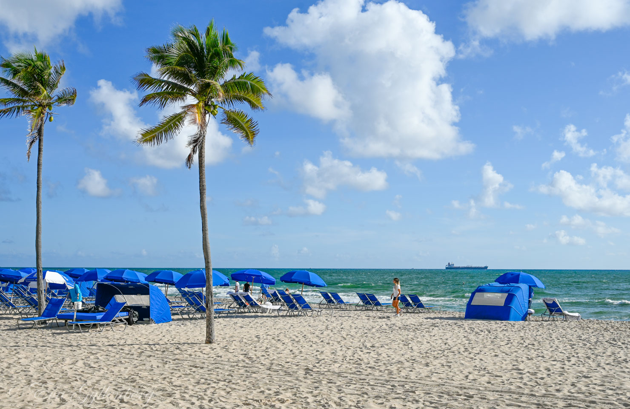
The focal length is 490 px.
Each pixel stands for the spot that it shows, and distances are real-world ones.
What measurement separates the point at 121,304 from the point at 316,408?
26.6ft

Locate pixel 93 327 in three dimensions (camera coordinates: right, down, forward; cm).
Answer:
(-536, 297, 1185)

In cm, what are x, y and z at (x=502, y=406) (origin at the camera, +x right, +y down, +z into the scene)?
(204, 219, 532)

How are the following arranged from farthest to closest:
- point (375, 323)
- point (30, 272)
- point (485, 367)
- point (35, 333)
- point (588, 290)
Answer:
point (588, 290)
point (30, 272)
point (375, 323)
point (35, 333)
point (485, 367)

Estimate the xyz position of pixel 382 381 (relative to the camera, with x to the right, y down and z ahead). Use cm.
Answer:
(91, 236, 654)

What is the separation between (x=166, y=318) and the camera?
13.7 metres

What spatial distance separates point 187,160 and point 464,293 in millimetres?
29022

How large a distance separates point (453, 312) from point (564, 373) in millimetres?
11422

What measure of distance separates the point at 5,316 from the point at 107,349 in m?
8.03

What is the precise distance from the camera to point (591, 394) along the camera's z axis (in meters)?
5.82

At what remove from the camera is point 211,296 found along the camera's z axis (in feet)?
32.9

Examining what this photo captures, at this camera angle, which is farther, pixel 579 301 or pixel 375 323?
pixel 579 301

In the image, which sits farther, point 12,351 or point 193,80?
point 193,80

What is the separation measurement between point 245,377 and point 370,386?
173 cm

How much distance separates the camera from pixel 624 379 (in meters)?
6.63

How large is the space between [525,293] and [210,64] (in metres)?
11.8

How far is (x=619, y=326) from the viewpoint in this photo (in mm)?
14352

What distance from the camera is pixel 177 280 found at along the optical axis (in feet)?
59.5

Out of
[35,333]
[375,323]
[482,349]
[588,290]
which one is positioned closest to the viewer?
[482,349]

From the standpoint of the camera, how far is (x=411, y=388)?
6.13 m

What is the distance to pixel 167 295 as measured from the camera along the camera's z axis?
30.5 m

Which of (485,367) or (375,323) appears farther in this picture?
(375,323)

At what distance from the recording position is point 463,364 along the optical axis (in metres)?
7.67
